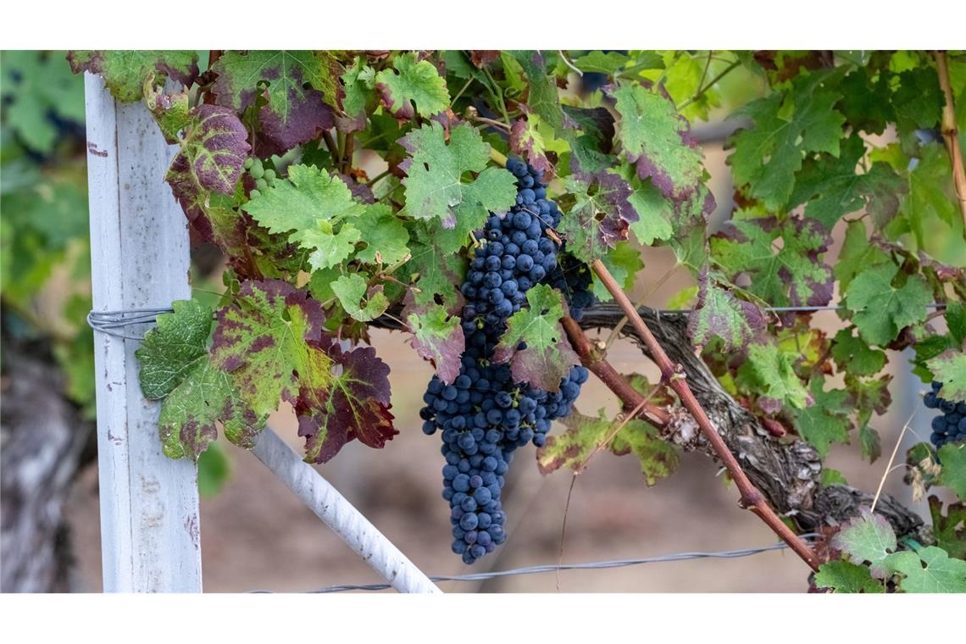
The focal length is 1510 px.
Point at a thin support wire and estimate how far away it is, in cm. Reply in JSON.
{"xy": [577, 568], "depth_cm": 110.2}
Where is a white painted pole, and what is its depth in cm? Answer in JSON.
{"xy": [123, 409], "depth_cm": 94.1}
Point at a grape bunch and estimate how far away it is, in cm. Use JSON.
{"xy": [487, 382], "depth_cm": 99.9}
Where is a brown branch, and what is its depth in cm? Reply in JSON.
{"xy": [704, 422], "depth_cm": 107.3}
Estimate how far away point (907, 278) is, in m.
1.145
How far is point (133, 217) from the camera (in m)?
0.935
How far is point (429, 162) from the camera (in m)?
0.934
